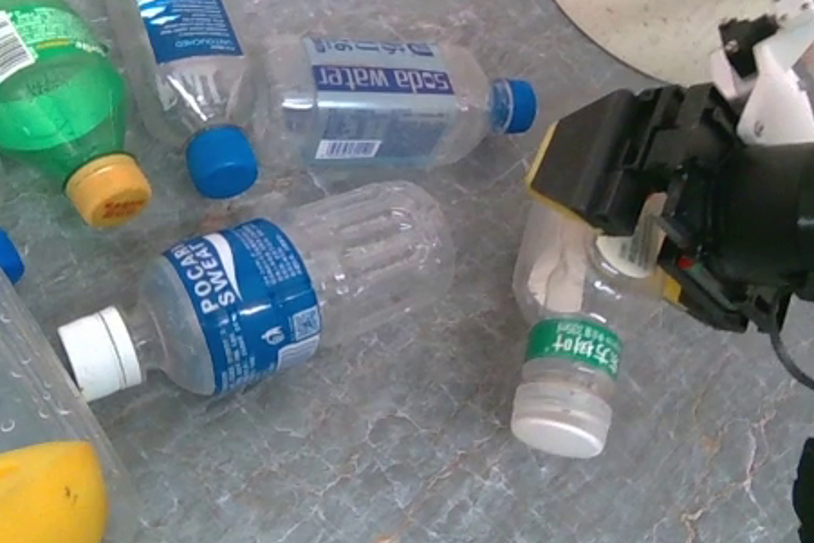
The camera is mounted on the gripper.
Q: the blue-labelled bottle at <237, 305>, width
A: 5.8 cm.
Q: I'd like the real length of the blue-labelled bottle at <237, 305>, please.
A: 15.7 cm.
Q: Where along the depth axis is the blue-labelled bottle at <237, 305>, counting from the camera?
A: 26.2 cm.
